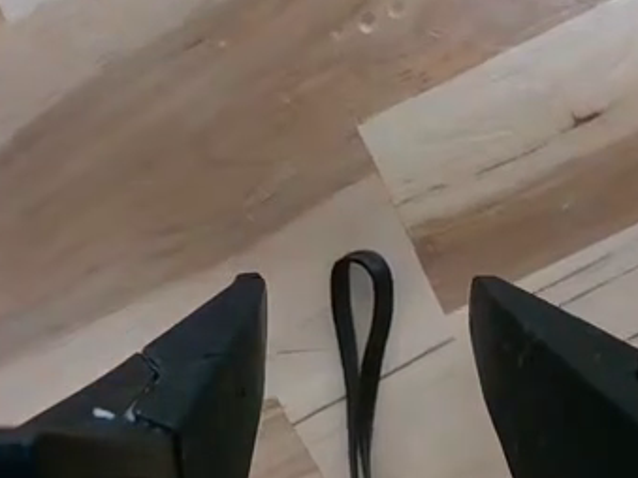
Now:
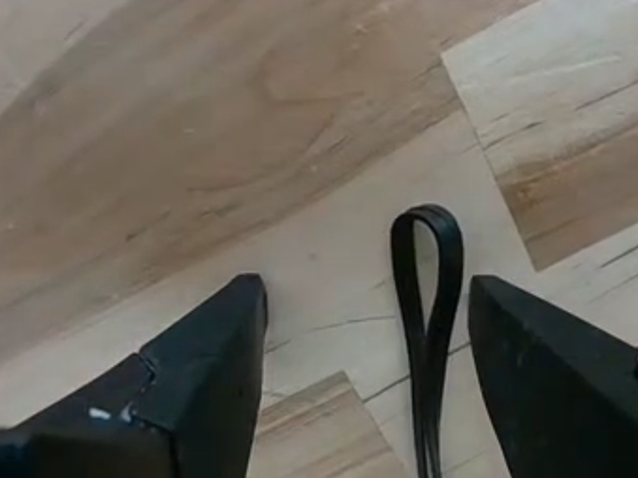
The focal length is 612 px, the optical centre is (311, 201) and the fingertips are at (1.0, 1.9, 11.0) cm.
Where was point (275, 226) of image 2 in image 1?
[216, 267]
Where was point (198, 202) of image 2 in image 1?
[150, 243]
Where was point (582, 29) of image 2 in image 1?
[478, 108]
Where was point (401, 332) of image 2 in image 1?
[335, 360]
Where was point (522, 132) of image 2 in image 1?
[429, 193]
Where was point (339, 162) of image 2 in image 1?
[272, 213]
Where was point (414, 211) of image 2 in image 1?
[352, 255]
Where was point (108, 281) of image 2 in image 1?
[71, 309]
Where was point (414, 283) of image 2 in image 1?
[349, 318]
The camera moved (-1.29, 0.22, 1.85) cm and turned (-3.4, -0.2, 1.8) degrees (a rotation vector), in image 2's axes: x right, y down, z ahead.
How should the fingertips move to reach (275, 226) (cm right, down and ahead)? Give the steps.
Match in image 1: (216, 267)
Lens distortion: small
Corrected for the turn = (216, 267) rotated by (3.4, 0.2, -1.8) degrees = (220, 233)
Shift in x = 220 - 275 = -55 px
Pixels from centre = 220 - 311 = -91 px
Depth = (focal length * move right - pixels from centre * move ahead) / shift = (612 * (-1.29) - (-91) * 1.85) / (-55) = (-789.48 - (-168.35)) / (-55) = -621.13 / (-55) = 11.3 cm
Right of the camera = (x - centre x) * depth / focal length = (275 - 311) * 11.3 / 612 = -0.7 cm
Down from the camera = (y - centre y) * depth / focal length = (226 - 201) * 11.3 / 612 = 0.5 cm
From the fingertips = (right, down, depth) - fingertips = (-0.7, 0.5, 11.3) - (1.0, 1.9, 11.0) = (-1.7, -1.4, 0.3) cm
Between the fingers? maybe
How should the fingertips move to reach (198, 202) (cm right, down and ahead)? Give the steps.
Match in image 1: (150, 243)
Lens distortion: small
Corrected for the turn = (150, 243) rotated by (3.4, 0.2, -1.8) degrees = (154, 212)
Shift in x = 154 - 198 = -44 px
Pixels from centre = 154 - 311 = -157 px
Depth = (focal length * move right - pixels from centre * move ahead) / shift = (612 * (-1.29) - (-157) * 1.85) / (-44) = (-789.48 - (-290.45)) / (-44) = -499.03 / (-44) = 11.3 cm
Right of the camera = (x - centre x) * depth / focal length = (198 - 311) * 11.3 / 612 = -2.1 cm
Down from the camera = (y - centre y) * depth / focal length = (202 - 201) * 11.3 / 612 = 0.0 cm
From the fingertips = (right, down, depth) - fingertips = (-2.1, 0.0, 11.3) - (1.0, 1.9, 11.0) = (-3.1, -1.9, 0.3) cm
Between the fingers? maybe
